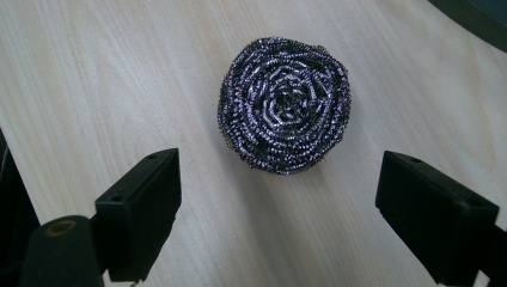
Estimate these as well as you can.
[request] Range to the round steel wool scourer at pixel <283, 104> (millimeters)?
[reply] 104 mm, roughly.
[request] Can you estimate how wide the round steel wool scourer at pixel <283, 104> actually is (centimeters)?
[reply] About 5.4 cm, judging by the image.
